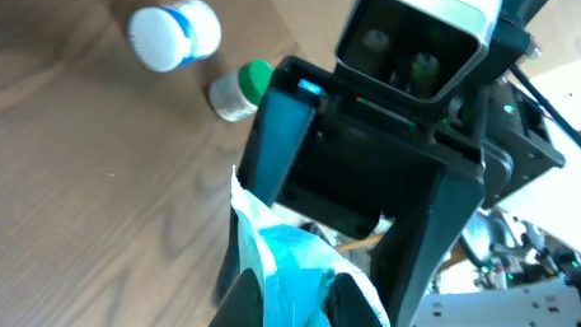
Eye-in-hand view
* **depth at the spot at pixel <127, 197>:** 45 centimetres
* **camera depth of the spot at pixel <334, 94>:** 17 centimetres
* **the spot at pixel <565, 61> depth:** 73 centimetres
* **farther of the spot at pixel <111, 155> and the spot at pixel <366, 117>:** the spot at pixel <111, 155>
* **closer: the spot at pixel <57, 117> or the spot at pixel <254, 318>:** the spot at pixel <254, 318>
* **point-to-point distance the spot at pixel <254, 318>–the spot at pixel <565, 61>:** 85 centimetres
